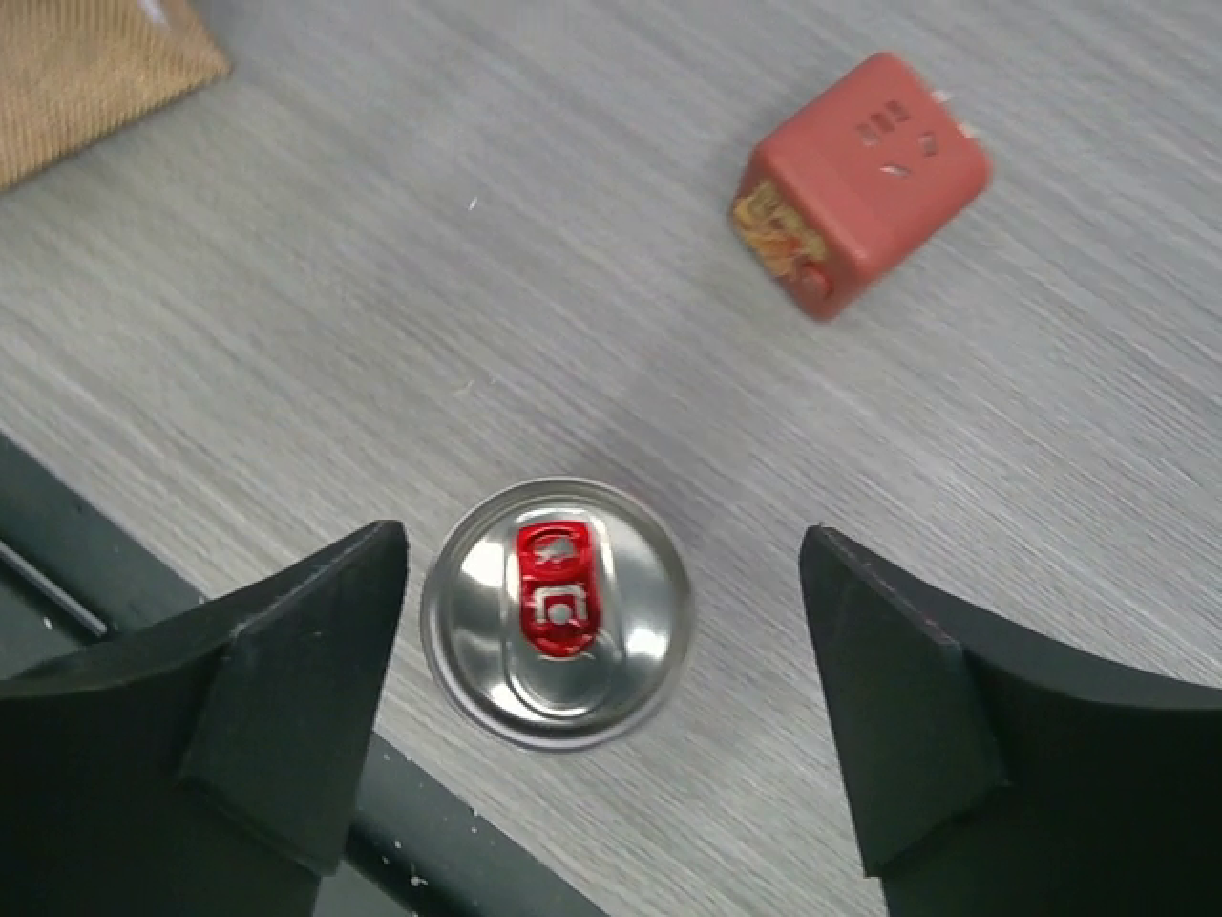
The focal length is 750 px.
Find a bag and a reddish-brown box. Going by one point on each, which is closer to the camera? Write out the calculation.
Bag: pixel (86, 67), depth ~ 26.2 cm
Reddish-brown box: pixel (869, 182), depth ~ 22.7 cm
Comparison: 22.7 < 26.2
Answer: reddish-brown box
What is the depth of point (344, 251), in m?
0.282
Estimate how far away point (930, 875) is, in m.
0.091
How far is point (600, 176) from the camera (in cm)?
28.6
